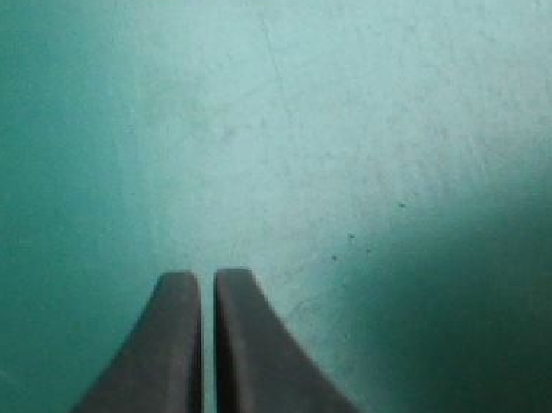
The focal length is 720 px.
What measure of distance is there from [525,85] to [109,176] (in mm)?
213

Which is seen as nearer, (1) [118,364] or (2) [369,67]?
(1) [118,364]

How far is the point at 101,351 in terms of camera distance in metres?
0.328

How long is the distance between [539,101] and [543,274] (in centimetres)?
8.6

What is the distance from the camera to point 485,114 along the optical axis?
37.2cm

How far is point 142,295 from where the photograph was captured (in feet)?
1.095

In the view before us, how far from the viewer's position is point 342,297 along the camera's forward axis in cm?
34.9

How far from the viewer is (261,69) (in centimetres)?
35.6

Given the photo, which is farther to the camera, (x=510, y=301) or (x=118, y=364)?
(x=510, y=301)

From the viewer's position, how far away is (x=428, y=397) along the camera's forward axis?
35.0 centimetres

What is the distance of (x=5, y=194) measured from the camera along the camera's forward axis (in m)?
0.328

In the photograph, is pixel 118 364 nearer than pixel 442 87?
Yes

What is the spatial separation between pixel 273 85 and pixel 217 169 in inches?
2.02

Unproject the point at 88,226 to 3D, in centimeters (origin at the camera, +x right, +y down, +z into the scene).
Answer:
(-8.8, 1.0, 33.3)

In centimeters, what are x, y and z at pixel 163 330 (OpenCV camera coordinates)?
(-1.5, 1.6, 9.5)

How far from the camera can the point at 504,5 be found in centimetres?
37.9

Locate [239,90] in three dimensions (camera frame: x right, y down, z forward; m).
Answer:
(-0.018, -0.057, 0.353)

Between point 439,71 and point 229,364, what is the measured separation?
30.5 cm

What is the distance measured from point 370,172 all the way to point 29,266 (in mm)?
168

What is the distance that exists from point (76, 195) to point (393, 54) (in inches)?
6.81

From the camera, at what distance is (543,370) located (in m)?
0.361
